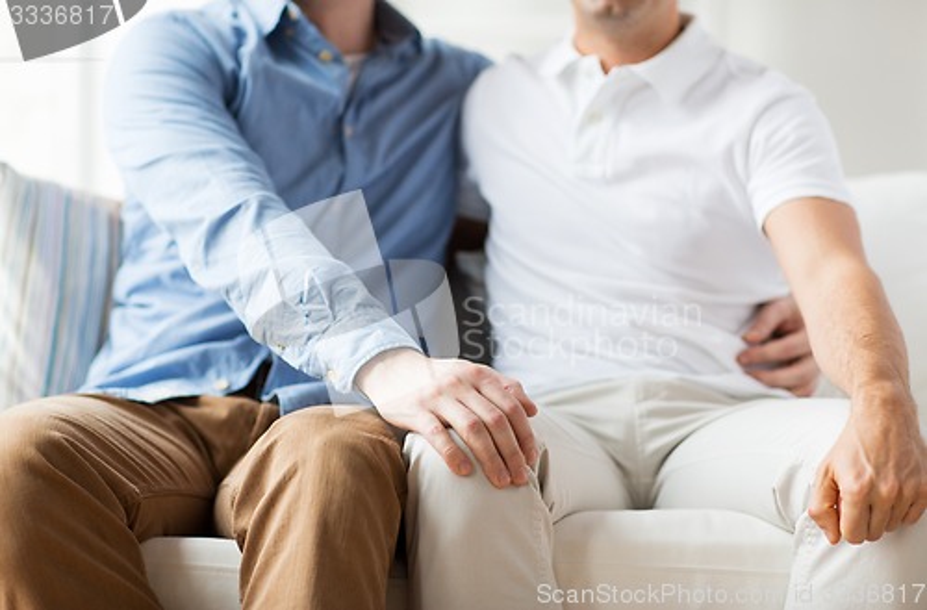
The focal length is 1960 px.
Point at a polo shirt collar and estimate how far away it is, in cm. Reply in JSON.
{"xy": [655, 69], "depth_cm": 239.2}
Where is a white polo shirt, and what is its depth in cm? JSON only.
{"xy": [636, 208], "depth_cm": 235.0}
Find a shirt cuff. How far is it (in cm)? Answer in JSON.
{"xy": [356, 349], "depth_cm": 202.5}
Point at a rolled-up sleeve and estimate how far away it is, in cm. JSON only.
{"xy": [234, 206], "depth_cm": 214.6}
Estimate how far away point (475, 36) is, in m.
3.196
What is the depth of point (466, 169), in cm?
252.0
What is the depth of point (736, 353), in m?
2.344
